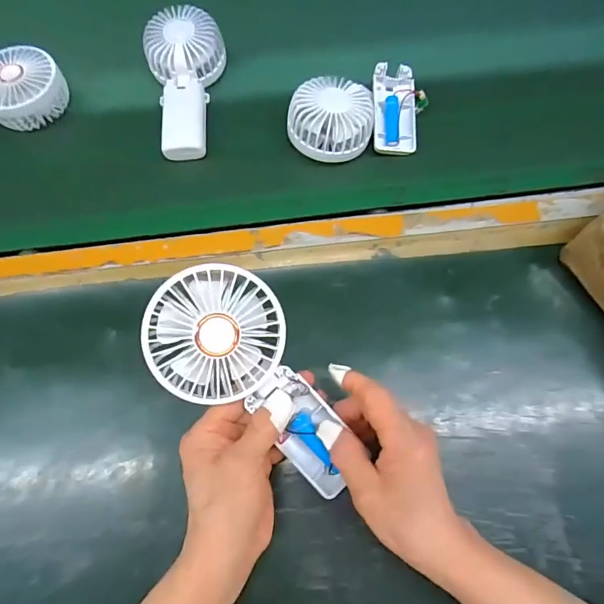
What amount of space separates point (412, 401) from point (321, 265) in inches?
5.89

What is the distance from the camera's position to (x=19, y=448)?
13.94 inches

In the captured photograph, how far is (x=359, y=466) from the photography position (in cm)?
27.0

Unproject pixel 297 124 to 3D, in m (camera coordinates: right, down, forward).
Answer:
(-0.004, -0.177, 0.423)

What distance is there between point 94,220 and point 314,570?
0.54 meters

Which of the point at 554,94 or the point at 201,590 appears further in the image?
the point at 554,94

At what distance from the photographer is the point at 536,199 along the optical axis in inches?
16.49

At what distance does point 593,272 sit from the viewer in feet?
1.17

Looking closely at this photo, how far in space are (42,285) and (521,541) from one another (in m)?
0.47

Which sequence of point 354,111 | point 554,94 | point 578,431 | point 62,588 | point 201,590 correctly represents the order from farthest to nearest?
1. point 554,94
2. point 354,111
3. point 578,431
4. point 62,588
5. point 201,590

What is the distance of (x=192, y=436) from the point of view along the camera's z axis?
27.5 centimetres

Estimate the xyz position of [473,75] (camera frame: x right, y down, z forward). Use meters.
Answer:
(0.234, -0.310, 0.578)

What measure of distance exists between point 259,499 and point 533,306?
29.3 centimetres

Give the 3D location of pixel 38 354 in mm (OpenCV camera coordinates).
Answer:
(-236, 47, 380)

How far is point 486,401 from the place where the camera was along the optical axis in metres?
0.36

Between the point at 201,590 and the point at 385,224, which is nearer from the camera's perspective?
the point at 201,590

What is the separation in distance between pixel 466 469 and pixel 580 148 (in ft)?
1.32

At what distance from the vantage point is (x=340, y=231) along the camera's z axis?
1.350 feet

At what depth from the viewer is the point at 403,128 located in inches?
17.71

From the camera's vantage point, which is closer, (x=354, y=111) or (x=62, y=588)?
(x=62, y=588)

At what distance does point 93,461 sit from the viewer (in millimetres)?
351

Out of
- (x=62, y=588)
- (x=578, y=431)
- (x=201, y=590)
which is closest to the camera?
(x=201, y=590)

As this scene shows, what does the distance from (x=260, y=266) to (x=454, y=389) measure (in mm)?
206
